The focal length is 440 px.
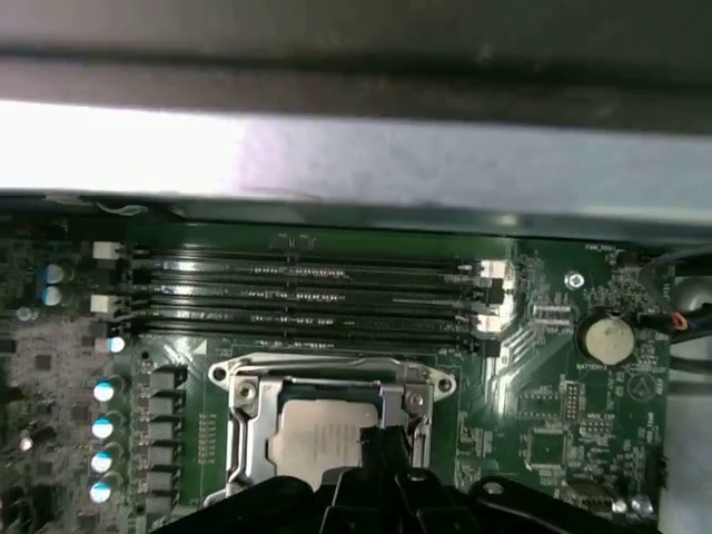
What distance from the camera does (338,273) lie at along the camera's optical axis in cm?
18.2

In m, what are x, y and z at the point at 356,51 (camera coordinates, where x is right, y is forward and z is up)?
(0.000, 0.033, 0.017)

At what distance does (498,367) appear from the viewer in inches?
7.29

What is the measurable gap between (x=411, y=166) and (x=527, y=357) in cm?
17.2

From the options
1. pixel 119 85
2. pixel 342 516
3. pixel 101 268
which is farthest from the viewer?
pixel 101 268

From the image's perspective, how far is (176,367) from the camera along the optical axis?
7.22 inches

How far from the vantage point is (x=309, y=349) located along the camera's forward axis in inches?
7.20

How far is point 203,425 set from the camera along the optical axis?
184 millimetres

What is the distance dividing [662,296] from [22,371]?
10.48 inches

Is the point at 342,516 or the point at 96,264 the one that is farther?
the point at 96,264

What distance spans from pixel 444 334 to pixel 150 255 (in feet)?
0.408

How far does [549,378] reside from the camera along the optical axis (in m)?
0.186

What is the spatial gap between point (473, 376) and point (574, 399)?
0.147ft

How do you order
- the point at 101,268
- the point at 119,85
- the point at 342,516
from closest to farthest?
the point at 119,85, the point at 342,516, the point at 101,268

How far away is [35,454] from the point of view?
0.604 ft

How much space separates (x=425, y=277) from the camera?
0.181 m

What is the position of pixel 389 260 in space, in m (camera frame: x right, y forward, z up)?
(0.015, 0.182, 0.004)

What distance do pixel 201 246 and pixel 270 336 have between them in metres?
0.047

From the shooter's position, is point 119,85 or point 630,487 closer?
point 119,85

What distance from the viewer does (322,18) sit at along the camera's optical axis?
3.3cm

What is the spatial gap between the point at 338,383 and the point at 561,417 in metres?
0.096

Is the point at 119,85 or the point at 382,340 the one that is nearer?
the point at 119,85

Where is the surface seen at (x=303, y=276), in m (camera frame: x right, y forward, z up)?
(-0.021, 0.182, -0.002)
